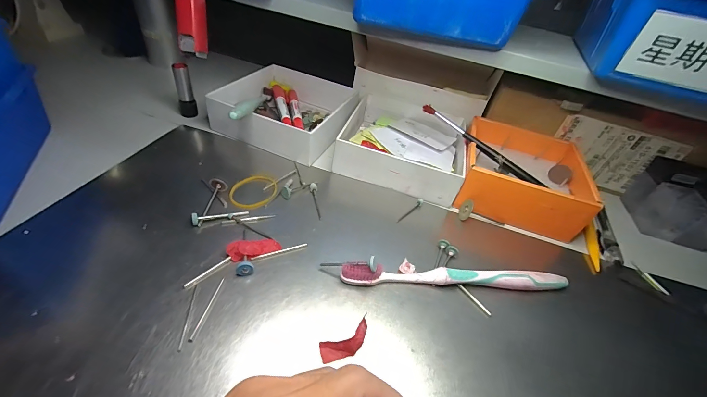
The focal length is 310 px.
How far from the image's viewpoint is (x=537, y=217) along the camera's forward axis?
29.6 centimetres

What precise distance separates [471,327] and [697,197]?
29.9 centimetres

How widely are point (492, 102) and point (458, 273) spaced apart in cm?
24.5

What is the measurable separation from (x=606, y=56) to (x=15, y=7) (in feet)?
2.431

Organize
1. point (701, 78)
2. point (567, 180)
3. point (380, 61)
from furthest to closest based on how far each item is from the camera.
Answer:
1. point (380, 61)
2. point (567, 180)
3. point (701, 78)

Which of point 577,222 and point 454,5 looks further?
point 577,222

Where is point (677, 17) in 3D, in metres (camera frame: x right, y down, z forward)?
(0.217, -0.121, 0.208)

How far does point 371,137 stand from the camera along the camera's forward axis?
1.175 feet

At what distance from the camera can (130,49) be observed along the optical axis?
18.43 inches

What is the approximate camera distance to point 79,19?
0.496 m

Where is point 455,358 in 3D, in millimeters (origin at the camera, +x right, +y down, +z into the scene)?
(66, 104, 202)

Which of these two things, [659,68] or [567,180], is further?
[567,180]

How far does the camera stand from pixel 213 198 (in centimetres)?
27.2

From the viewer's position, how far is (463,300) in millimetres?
235

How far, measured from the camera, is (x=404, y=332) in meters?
0.210

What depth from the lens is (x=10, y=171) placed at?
24.8 centimetres

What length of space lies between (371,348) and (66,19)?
2.232 feet

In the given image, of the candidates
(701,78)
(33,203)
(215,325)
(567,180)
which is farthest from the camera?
(567,180)

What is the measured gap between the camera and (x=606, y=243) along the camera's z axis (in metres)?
0.309

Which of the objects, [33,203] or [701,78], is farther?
[33,203]

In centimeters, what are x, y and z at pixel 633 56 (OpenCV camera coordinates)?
(20.7, -10.5, 23.0)

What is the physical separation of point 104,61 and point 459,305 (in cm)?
60.2

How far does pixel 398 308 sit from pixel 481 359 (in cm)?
6.1
